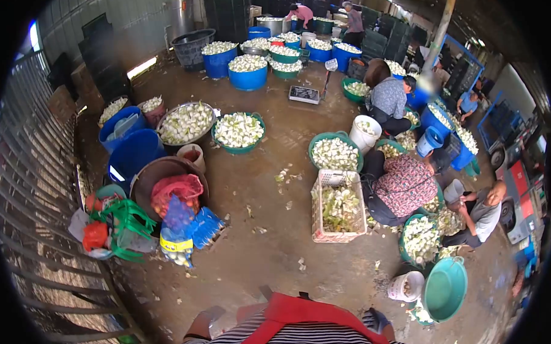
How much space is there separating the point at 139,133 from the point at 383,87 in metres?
2.387

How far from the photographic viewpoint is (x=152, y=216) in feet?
3.996

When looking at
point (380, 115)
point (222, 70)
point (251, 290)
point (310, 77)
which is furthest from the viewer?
point (310, 77)

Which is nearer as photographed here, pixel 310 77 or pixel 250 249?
pixel 250 249

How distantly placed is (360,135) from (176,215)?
167.3 centimetres

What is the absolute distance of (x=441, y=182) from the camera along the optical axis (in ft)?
5.154

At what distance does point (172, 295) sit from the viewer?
1051 millimetres

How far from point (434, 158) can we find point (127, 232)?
195.5 centimetres

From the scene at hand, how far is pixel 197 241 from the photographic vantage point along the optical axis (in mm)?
1164

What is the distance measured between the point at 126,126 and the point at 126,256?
1.303 metres

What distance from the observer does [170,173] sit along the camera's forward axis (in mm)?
1268

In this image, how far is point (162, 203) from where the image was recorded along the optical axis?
1137 millimetres

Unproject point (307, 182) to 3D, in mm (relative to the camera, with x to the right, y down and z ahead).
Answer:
(289, 97, 1643)

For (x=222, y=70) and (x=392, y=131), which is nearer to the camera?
(x=392, y=131)

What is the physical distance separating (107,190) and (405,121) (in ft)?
9.608

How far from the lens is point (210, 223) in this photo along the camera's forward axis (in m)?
1.170

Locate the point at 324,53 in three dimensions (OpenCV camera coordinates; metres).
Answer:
(0.902, -2.203, 2.862)

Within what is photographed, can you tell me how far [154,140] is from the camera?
127.5 cm

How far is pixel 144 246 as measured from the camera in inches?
43.29

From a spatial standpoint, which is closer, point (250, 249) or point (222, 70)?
point (250, 249)

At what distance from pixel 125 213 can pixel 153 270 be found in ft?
2.119

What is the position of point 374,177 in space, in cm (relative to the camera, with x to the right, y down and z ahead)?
(69.3, 3.6, 117.7)

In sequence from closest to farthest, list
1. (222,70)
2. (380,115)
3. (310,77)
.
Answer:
(380,115) < (222,70) < (310,77)
